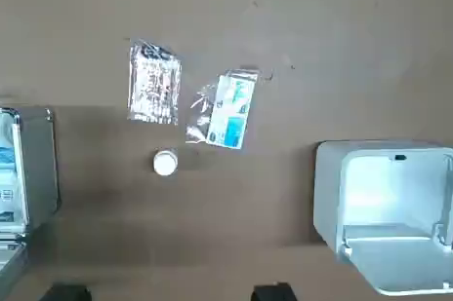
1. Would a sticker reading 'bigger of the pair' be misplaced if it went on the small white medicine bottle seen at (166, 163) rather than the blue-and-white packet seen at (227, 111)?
Yes.
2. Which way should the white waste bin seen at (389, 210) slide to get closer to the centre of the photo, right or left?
Left.
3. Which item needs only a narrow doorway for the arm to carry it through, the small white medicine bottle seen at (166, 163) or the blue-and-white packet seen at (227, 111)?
The small white medicine bottle.
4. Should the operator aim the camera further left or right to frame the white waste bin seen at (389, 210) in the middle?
Right.
